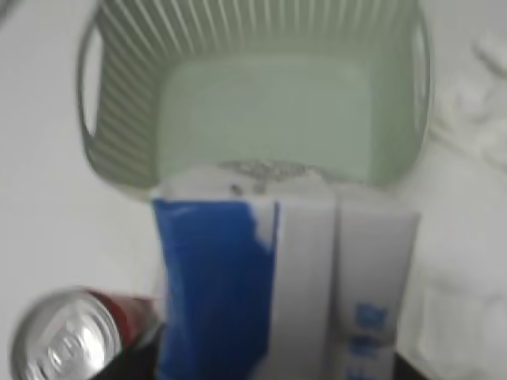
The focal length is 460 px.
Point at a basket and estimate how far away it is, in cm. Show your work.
Pixel: (318, 83)
Endpoints: (78, 96), (431, 96)
Apparent size = 431 − 78 = 353 px
Actual size ≈ 29.5 cm
Depth = focal length × actual size ÷ apparent size = 460 × 29.5 ÷ 353 = 38.4 cm
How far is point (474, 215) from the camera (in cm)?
35.3
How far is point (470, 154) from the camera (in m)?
0.367
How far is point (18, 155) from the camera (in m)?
0.406
